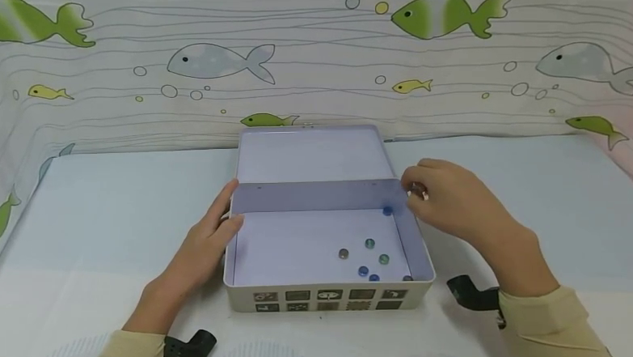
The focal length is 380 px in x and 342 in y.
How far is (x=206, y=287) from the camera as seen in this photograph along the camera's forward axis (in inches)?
19.31

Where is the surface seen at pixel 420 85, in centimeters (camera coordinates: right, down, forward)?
(17.1, -17.3, 65.5)

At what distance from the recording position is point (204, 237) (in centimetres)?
45.3

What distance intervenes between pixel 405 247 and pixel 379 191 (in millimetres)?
98

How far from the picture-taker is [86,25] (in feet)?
1.59

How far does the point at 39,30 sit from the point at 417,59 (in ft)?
1.81

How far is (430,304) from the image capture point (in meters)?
0.50

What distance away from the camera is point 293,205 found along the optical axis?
0.57 meters

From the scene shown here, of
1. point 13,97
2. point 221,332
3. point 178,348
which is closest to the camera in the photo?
point 178,348

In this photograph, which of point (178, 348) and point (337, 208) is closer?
point (178, 348)

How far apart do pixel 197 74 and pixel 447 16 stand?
0.38 metres

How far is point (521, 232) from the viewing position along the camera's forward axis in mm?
408

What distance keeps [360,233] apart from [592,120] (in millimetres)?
507

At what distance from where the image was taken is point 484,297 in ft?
1.45

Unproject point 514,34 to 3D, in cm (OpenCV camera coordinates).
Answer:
(30.2, -24.5, 62.5)

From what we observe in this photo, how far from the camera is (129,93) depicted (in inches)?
23.10

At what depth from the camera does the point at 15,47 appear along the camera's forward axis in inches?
19.38

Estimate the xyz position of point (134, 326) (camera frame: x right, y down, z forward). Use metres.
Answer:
(-0.193, 0.175, 0.384)

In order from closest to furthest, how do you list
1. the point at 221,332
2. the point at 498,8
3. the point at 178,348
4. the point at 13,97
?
the point at 178,348, the point at 221,332, the point at 13,97, the point at 498,8

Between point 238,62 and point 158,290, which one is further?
point 238,62

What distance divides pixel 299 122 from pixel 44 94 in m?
0.42

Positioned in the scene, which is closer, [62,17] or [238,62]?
[62,17]

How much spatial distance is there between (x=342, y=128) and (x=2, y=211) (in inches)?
21.43
